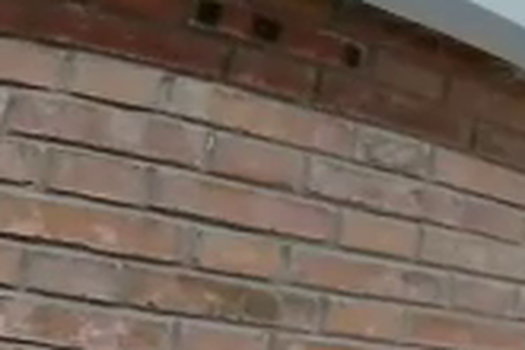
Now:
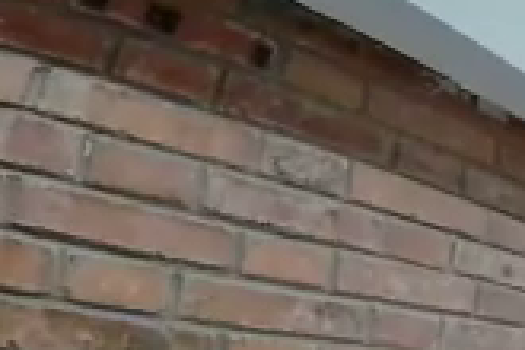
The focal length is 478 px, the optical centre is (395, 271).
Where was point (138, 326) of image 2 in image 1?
[254, 289]
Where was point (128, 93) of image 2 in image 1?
[242, 95]
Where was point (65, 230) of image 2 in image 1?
[194, 211]
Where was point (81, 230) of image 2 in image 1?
[207, 211]
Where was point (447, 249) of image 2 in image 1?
[522, 225]
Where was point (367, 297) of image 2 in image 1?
[448, 267]
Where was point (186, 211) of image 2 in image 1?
[293, 193]
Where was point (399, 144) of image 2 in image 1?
[476, 130]
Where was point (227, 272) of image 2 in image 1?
[327, 244]
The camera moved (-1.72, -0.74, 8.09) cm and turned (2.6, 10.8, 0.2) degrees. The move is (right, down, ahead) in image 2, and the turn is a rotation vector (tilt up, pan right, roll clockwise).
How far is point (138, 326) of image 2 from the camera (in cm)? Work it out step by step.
In image 1: (254, 289)
Lens distortion: too large to triangulate
Estimated depth ~ 46.3 cm
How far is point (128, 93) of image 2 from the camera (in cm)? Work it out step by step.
In image 1: (242, 95)
Lens distortion: too large to triangulate
Estimated depth ~ 45.1 cm
